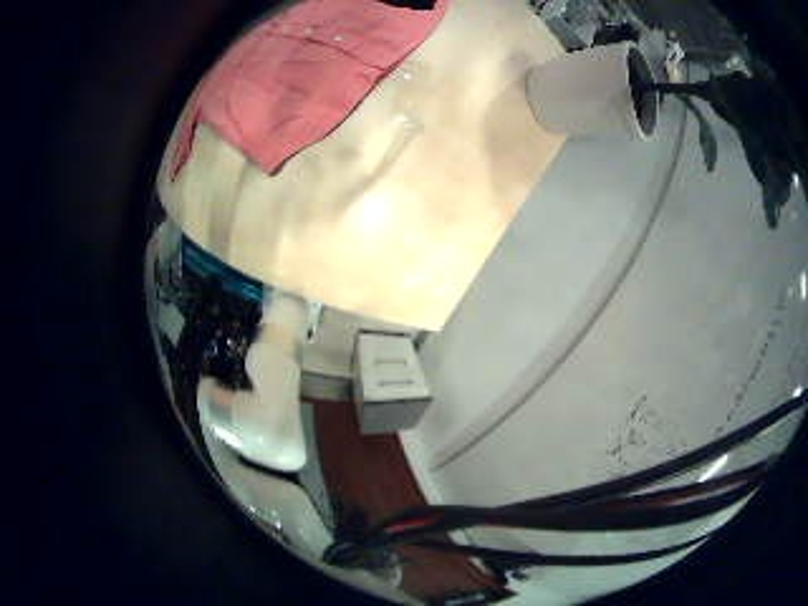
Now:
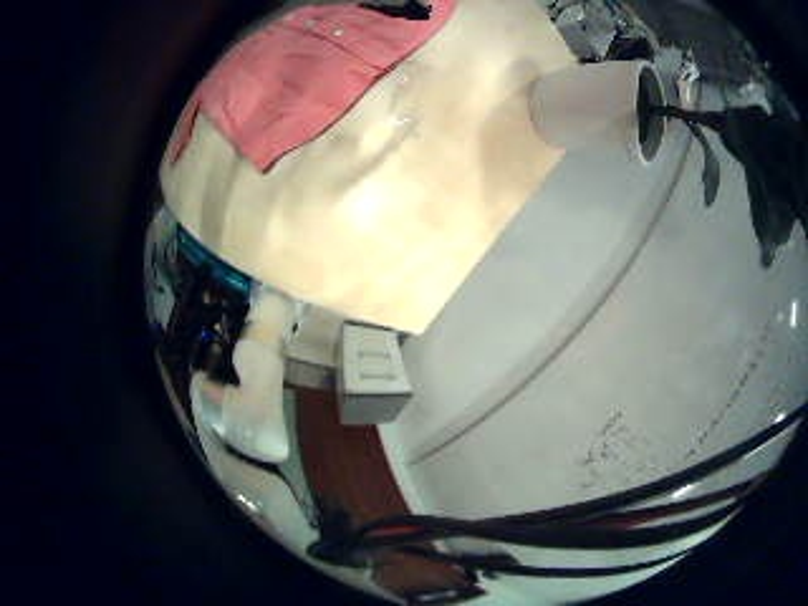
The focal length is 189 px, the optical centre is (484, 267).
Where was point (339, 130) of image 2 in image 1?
[346, 129]
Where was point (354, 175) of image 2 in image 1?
[363, 174]
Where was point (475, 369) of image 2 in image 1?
[495, 367]
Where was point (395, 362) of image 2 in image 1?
[413, 367]
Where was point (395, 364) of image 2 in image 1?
[413, 369]
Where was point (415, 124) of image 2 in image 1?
[419, 121]
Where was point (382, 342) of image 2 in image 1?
[399, 348]
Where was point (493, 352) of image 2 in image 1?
[511, 347]
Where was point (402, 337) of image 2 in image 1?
[419, 342]
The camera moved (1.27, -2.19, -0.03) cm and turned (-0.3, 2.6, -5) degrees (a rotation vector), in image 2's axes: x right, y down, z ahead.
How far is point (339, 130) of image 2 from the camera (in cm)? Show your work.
Match in image 1: (346, 129)
Lens distortion: too large to triangulate
Estimated depth ~ 18.2 cm
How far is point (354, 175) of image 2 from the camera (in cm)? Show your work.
Match in image 1: (363, 174)
Lens distortion: too large to triangulate
Estimated depth ~ 22.8 cm
